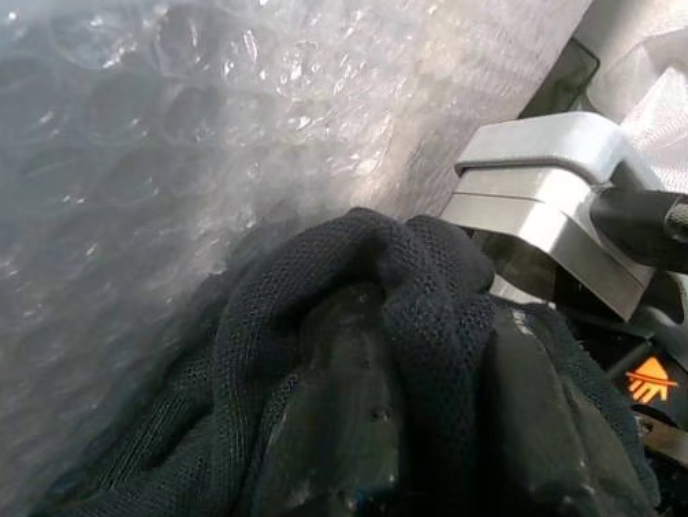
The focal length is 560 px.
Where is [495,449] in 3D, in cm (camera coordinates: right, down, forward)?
(1.7, 2.1, 6.2)

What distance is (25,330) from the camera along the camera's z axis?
0.227 ft

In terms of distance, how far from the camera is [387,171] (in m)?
0.121

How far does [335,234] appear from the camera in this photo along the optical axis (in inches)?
3.60

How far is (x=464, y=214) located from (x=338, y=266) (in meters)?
0.046

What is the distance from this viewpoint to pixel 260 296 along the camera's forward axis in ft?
0.296

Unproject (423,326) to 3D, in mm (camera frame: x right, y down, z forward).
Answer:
(10, 9, 70)

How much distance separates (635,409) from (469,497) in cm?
8.3

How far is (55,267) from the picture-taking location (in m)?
0.067

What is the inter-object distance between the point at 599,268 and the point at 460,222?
3.1 centimetres

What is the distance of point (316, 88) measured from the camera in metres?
0.086

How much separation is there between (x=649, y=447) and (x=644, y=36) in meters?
0.365

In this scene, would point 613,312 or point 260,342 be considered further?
point 613,312

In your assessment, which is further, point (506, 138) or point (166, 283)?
point (506, 138)

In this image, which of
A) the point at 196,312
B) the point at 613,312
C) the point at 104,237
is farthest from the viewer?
the point at 613,312

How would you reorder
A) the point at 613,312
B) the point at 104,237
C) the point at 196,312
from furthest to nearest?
the point at 613,312
the point at 196,312
the point at 104,237

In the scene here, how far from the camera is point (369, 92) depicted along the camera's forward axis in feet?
0.329

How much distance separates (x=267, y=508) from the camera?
0.198ft

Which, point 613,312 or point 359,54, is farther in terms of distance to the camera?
point 613,312

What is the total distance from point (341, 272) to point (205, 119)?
3.3 cm

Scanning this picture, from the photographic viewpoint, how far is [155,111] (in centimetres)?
6.5

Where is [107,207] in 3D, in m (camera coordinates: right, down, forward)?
(-0.028, -0.006, 0.067)

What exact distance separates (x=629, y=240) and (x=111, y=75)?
9.2cm
